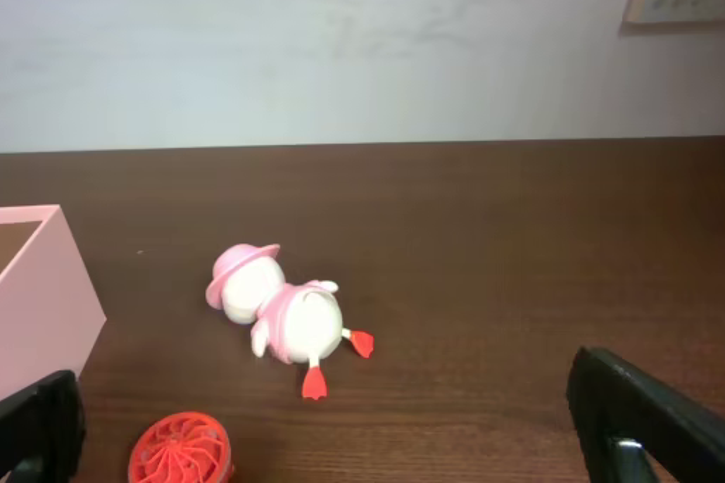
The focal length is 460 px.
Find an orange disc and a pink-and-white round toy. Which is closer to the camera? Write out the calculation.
Orange disc: at (183, 448), depth ≈ 23.3 cm
Pink-and-white round toy: at (296, 313), depth ≈ 29.0 cm
Compare the depths: 23.3 < 29.0
Answer: orange disc
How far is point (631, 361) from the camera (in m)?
0.300
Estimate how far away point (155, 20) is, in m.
0.544
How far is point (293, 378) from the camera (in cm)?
30.3
